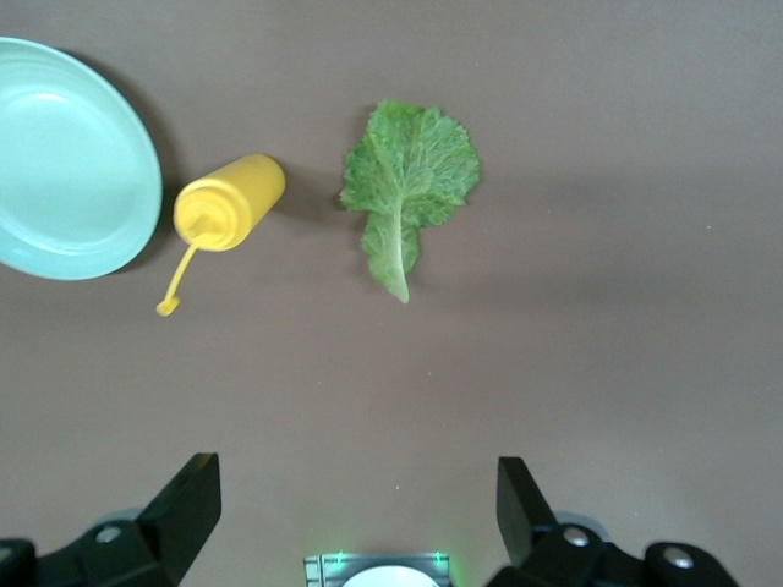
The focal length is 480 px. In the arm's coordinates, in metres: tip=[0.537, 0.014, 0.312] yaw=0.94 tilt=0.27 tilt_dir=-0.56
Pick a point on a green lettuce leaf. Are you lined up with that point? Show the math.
Green lettuce leaf: pixel (411, 170)
Where the gripper would land: (372, 240)
Gap right in the picture: about 0.035 m
Gap up in the picture: about 0.063 m
Picture right, in the arm's axes = (cos(yaw), sin(yaw)) = (cos(0.94), sin(0.94)) = (0.590, 0.808)
Picture up, in the arm's axes = (-sin(yaw), cos(yaw)) = (-0.808, 0.590)
Move = gap right * picture right + gap up * picture up = 0.035 * (0.590, 0.808) + 0.063 * (-0.808, 0.590) = (-0.030, 0.065) m
Target = tip + move = (0.537, 0.014) + (-0.030, 0.065) = (0.507, 0.079) m
Distance to move = sqrt((-0.030)^2 + 0.065^2) = 0.072 m
Lined up (within 0.02 m)? 0.072 >= 0.02, so no
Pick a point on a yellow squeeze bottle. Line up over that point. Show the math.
Yellow squeeze bottle: pixel (222, 207)
Where the gripper would land: (372, 240)
Gap right in the picture: about -0.090 m
Gap up in the picture: about 0.059 m
Picture right, in the arm's axes = (cos(yaw), sin(yaw)) = (cos(0.94), sin(0.94)) = (0.590, 0.808)
Picture up, in the arm's axes = (-sin(yaw), cos(yaw)) = (-0.808, 0.590)
Move = gap right * picture right + gap up * picture up = -0.090 * (0.590, 0.808) + 0.059 * (-0.808, 0.590) = (-0.101, -0.038) m
Target = tip + move = (0.537, 0.014) + (-0.101, -0.038) = (0.436, -0.024) m
Distance to move = sqrt((-0.101)^2 + (-0.038)^2) = 0.108 m
Lined up already (within 0.02 m)? 0.108 >= 0.02, so no
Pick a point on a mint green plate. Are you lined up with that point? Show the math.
Mint green plate: pixel (80, 170)
Where the gripper would land: (372, 240)
Gap right in the picture: about -0.258 m
Gap up in the picture: about 0.065 m
Picture right, in the arm's axes = (cos(yaw), sin(yaw)) = (cos(0.94), sin(0.94)) = (0.590, 0.808)
Picture up, in the arm's axes = (-sin(yaw), cos(yaw)) = (-0.808, 0.590)
Move = gap right * picture right + gap up * picture up = -0.258 * (0.590, 0.808) + 0.065 * (-0.808, 0.590) = (-0.205, -0.170) m
Target = tip + move = (0.537, 0.014) + (-0.205, -0.170) = (0.332, -0.156) m
Distance to move = sqrt((-0.205)^2 + (-0.170)^2) = 0.266 m
Lined up (within 0.02 m)? 0.266 >= 0.02, so no
